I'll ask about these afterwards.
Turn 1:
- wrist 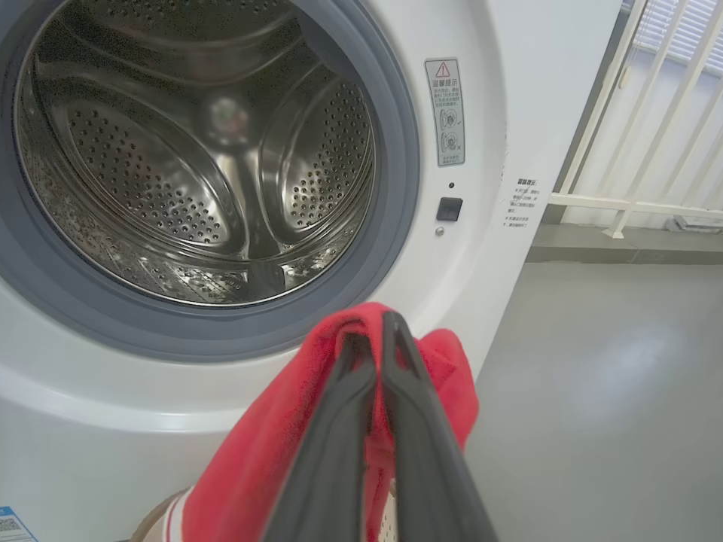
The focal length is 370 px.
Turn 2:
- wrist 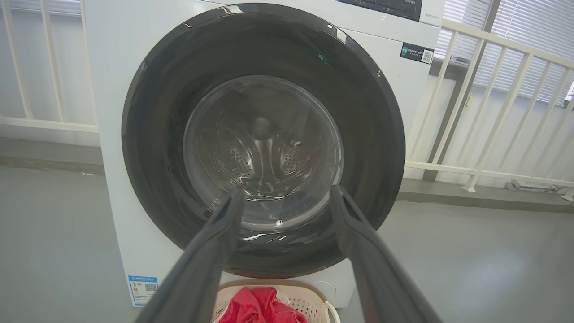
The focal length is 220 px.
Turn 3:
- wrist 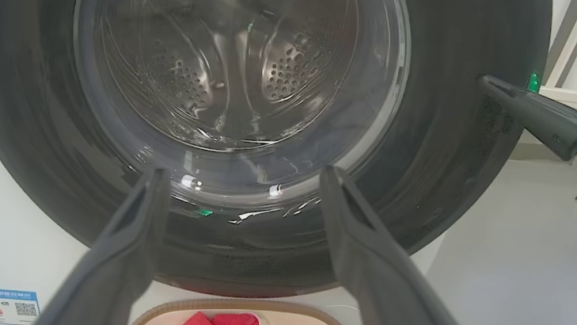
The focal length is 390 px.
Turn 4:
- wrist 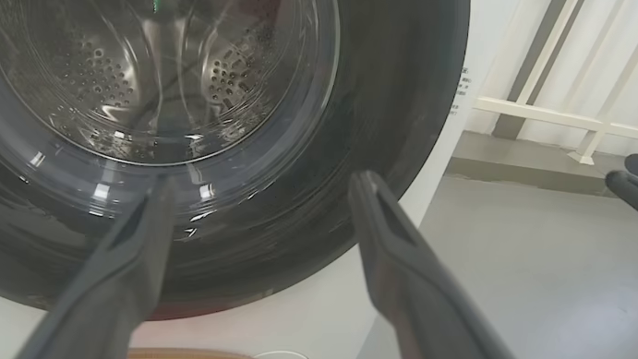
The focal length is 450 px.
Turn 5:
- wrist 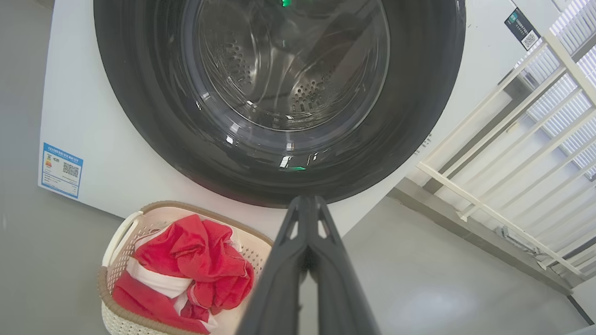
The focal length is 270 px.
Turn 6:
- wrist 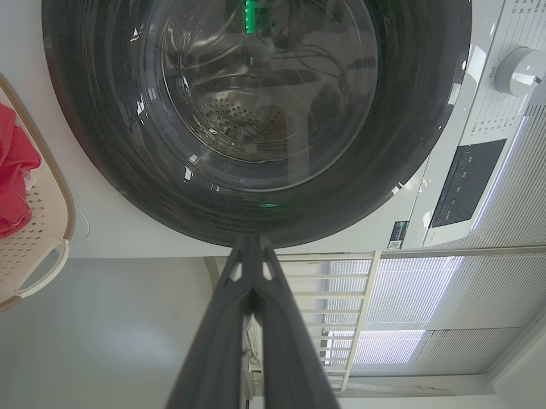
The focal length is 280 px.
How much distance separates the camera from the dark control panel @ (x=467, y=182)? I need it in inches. 18.5
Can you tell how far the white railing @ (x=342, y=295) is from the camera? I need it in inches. 79.8
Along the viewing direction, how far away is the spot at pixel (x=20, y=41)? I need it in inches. 13.5
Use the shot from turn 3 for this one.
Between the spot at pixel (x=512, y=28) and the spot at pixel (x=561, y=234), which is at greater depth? spot at pixel (x=561, y=234)
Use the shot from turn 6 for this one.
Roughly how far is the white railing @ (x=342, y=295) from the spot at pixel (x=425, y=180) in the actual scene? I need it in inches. 68.6
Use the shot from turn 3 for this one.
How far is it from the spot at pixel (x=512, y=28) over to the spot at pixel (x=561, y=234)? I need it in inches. 44.9
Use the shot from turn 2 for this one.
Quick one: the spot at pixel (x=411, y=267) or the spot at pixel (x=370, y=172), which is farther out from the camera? spot at pixel (x=411, y=267)
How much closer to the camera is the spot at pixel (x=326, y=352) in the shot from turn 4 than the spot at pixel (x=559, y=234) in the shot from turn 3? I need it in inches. 27.9
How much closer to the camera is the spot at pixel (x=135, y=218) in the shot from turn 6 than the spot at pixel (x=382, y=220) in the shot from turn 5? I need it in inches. 35.0
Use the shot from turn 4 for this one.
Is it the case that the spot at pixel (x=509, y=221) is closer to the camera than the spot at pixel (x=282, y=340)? No
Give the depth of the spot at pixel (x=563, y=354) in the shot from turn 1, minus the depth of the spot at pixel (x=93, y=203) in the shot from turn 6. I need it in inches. 22.8
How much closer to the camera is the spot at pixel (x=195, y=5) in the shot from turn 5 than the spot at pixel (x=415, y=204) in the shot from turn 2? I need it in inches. 45.8
